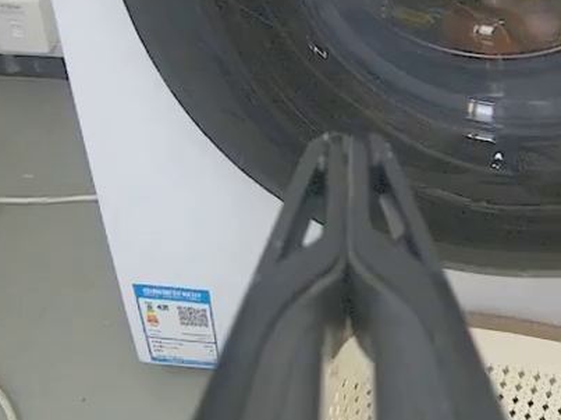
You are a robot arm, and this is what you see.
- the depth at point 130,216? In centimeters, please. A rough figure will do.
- 57 cm
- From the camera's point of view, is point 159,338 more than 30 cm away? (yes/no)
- Yes
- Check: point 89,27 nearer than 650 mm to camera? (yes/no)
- Yes
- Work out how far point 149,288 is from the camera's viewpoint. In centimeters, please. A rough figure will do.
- 63 cm
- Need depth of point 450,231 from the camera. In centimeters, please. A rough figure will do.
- 47 cm
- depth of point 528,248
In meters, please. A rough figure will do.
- 0.47 m
